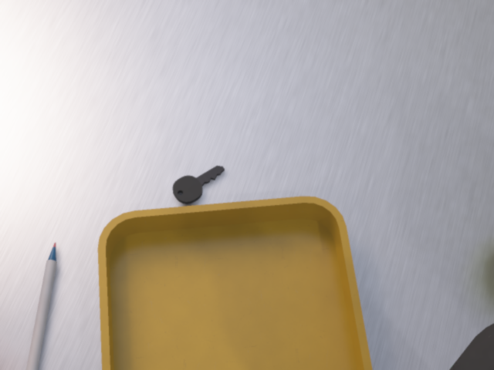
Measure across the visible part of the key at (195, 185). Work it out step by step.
True size ≈ 3.9 cm
Edges: (174, 196), (222, 172)
Apparent size = √((222 - 174)² + (196 - 172)²) = 54 px
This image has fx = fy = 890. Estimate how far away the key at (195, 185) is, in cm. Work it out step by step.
Distance = focal length × true size / apparent size = 890 × 3.9 / 54 = 64.3 cm
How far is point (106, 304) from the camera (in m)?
0.561
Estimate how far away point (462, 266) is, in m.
0.611
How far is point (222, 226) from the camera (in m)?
0.617
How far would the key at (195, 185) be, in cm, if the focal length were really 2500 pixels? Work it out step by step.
Distance = focal length × true size / apparent size = 2500 × 3.9 / 54 = 180.6 cm
